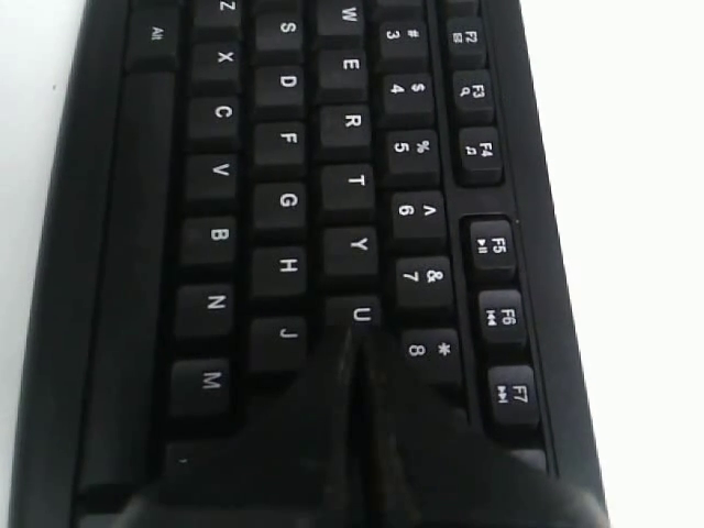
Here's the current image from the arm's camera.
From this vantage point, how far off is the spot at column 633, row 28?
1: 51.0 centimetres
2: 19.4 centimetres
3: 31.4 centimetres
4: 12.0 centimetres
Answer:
2
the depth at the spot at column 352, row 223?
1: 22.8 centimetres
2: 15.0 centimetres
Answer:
2
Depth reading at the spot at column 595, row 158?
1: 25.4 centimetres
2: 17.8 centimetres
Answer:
2
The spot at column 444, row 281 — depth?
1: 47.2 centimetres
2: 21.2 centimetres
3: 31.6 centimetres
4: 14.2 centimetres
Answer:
4
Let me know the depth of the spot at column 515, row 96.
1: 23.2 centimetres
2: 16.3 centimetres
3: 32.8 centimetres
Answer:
2
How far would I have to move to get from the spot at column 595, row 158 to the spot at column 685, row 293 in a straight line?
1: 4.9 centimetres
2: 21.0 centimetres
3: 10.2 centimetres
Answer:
1
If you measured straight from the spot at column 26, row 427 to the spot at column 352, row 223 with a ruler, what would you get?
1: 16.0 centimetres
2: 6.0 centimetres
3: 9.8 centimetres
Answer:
3
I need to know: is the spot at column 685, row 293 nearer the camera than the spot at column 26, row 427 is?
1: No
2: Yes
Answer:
1
